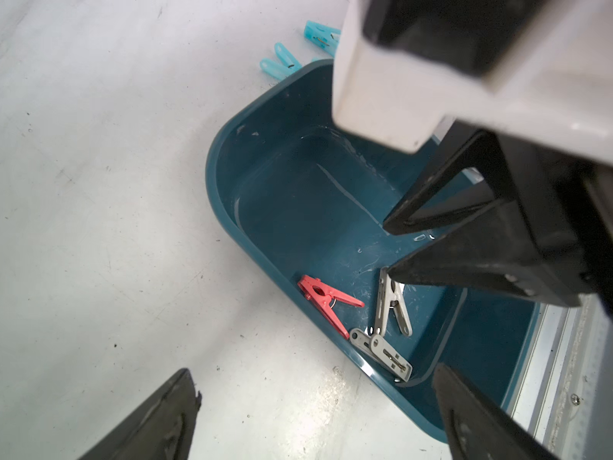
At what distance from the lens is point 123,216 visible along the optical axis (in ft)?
0.59

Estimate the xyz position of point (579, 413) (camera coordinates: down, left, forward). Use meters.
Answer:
(0.175, -0.278, 0.263)

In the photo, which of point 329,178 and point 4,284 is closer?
point 4,284

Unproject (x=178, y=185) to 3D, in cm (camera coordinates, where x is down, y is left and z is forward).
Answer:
(-3.2, 9.7, 19.6)

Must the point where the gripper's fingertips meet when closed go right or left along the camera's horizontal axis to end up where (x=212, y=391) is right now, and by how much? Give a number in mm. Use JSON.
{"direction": "left", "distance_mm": 62}

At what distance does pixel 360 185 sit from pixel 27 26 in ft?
0.92

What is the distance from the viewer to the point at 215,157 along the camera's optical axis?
0.475 feet

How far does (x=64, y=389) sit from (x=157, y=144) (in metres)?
0.16

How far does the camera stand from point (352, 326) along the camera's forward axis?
211 millimetres

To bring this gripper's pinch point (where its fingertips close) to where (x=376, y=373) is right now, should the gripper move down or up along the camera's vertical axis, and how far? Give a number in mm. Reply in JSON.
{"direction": "down", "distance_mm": 24}

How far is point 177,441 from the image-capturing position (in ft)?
0.28

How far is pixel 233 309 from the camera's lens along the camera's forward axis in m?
0.19

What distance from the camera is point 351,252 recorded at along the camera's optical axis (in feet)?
0.74

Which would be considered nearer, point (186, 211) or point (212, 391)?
point (212, 391)

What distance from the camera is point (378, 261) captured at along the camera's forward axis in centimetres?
23.2

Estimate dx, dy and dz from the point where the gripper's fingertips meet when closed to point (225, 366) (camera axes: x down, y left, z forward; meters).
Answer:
(0.038, 0.055, 0.082)

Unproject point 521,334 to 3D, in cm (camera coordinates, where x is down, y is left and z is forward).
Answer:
(6.9, -15.3, 18.3)

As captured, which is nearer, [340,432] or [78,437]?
[78,437]

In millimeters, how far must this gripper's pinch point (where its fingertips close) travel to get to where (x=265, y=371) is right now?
104

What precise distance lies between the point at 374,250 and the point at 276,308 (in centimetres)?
10.0

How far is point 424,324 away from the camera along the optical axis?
23.1 cm

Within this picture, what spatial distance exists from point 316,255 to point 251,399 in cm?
10.8

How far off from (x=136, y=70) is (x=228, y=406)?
0.25 m

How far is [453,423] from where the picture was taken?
3.04 inches

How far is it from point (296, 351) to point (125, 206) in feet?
0.52
